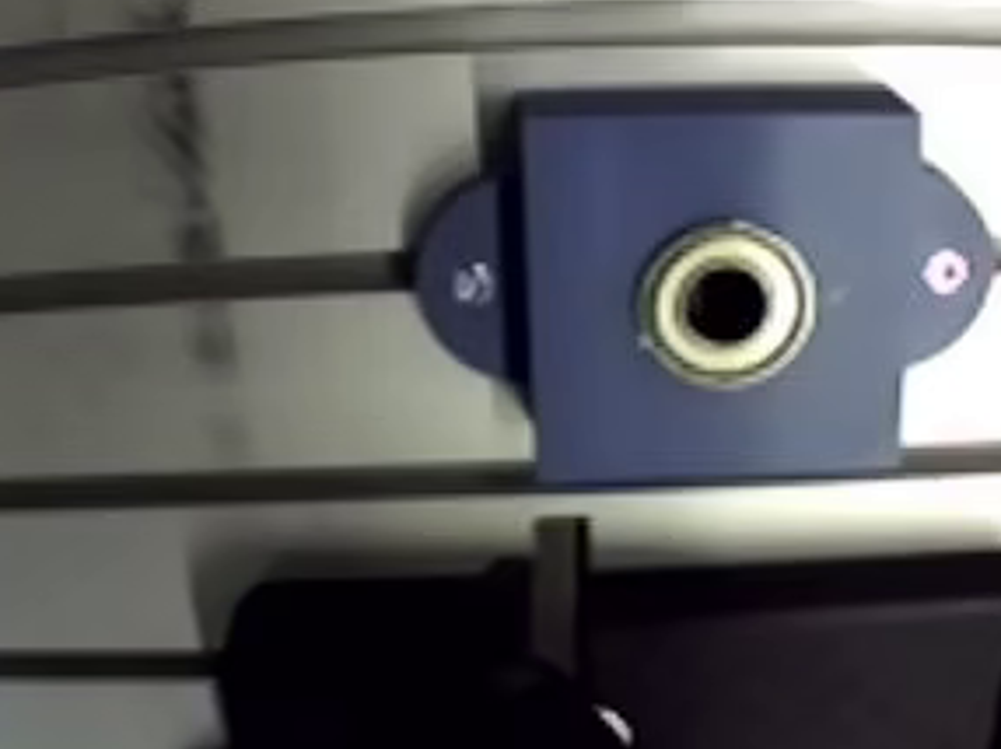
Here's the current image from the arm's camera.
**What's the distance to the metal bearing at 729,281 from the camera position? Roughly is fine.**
Roughly 25 centimeters.

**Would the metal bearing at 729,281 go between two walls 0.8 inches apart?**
no

